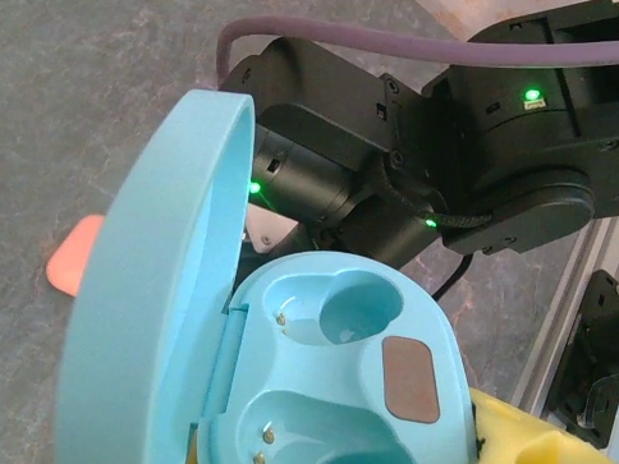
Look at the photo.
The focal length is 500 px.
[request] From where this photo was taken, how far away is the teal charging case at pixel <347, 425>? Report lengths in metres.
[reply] roughly 0.073 metres
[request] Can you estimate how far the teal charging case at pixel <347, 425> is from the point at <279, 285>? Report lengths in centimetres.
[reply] roughly 2.8 centimetres
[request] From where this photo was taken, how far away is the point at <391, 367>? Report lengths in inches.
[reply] roughly 3.1 inches
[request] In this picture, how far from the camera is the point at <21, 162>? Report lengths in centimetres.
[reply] roughly 37.5 centimetres
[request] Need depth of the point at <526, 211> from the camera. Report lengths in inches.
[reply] roughly 6.9 inches
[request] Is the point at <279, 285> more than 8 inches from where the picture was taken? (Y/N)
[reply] N
